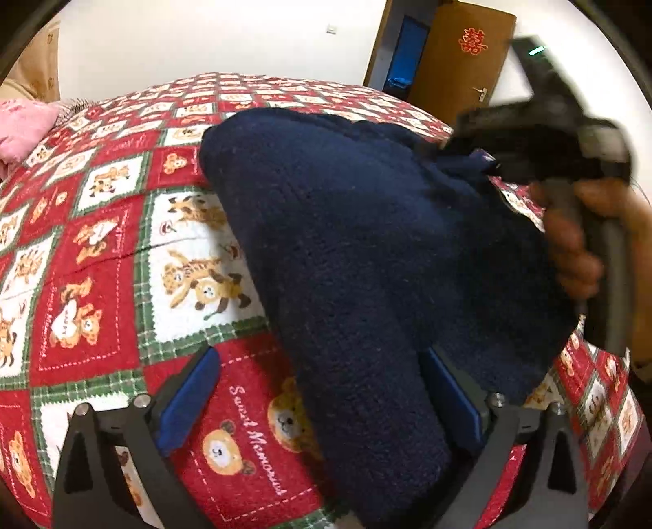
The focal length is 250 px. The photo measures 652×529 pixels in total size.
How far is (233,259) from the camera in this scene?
16.0cm

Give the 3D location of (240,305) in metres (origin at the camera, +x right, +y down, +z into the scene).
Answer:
(-0.045, 0.016, 0.139)

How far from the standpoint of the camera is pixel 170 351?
108 mm

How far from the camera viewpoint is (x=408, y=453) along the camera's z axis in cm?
7.5

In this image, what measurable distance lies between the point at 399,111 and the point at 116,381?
2.928 ft

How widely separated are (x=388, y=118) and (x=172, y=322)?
2.162ft

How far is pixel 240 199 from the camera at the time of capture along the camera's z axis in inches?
4.73

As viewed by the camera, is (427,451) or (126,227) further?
(126,227)

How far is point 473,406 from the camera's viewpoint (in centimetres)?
6.6

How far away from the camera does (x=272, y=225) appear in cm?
10.4

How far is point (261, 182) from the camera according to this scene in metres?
0.116

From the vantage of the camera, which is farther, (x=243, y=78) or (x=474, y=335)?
(x=243, y=78)

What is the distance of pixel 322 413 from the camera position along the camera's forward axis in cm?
9.2

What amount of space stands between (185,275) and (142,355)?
0.058m

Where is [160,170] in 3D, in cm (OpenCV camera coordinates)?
(-16.7, -11.3, 20.7)

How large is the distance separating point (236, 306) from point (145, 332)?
5.6cm

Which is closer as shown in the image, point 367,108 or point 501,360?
point 501,360

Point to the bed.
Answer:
(102, 228)
